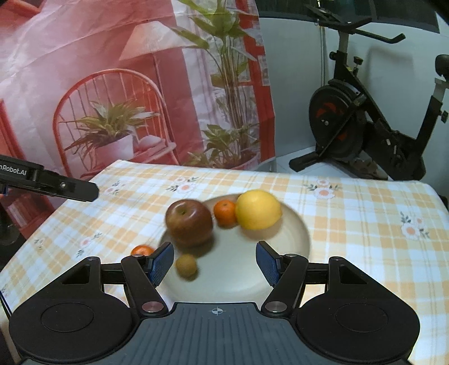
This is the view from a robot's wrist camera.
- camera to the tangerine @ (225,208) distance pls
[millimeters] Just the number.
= 299
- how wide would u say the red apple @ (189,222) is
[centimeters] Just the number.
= 5.9
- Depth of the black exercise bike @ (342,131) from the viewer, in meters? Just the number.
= 1.020
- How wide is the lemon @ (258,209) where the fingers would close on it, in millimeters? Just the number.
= 62
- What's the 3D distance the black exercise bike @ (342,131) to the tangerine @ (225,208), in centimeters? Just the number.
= 109.8
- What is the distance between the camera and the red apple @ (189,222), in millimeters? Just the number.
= 255
